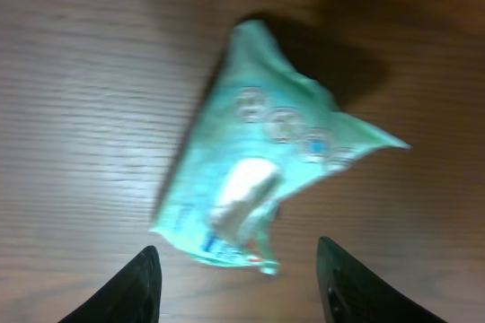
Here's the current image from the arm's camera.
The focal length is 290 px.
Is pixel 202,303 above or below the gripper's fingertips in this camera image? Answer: below
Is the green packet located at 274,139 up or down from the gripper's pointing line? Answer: up
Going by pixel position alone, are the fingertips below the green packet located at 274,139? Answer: yes
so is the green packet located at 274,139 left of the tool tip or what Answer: no
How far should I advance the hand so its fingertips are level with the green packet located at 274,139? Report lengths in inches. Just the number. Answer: 1.4
